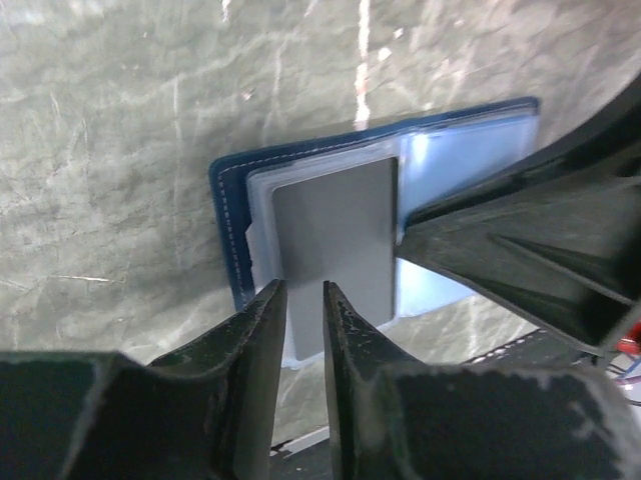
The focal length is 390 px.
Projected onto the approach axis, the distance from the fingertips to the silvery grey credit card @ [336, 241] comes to 23 millimeters.
